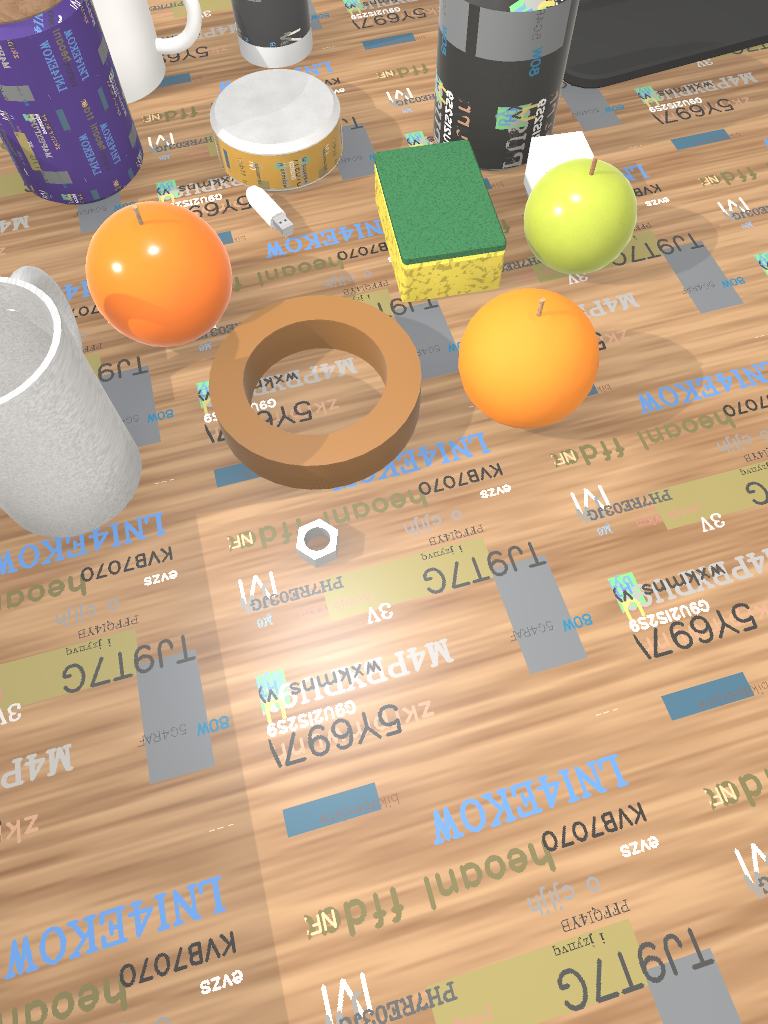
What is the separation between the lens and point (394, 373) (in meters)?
0.384

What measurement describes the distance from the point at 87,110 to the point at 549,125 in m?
0.286

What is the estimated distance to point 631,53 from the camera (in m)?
0.533

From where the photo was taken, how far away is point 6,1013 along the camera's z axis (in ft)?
0.909

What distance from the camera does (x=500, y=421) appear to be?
0.373 m

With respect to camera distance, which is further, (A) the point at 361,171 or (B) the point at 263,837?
(A) the point at 361,171

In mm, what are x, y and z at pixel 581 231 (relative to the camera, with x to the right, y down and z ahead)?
(109, -154, 402)

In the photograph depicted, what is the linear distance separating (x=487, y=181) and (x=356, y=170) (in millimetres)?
88

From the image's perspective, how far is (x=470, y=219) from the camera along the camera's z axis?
419 mm

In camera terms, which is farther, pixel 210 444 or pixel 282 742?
pixel 210 444

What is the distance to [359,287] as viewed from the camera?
1.459 ft

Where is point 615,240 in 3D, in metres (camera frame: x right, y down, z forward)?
(0.129, -0.152, 0.409)

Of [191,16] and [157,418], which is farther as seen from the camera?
[191,16]

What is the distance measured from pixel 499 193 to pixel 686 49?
201 mm

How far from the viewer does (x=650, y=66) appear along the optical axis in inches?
20.84

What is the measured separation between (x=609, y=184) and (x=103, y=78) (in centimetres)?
30.0

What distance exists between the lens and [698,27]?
1.795ft
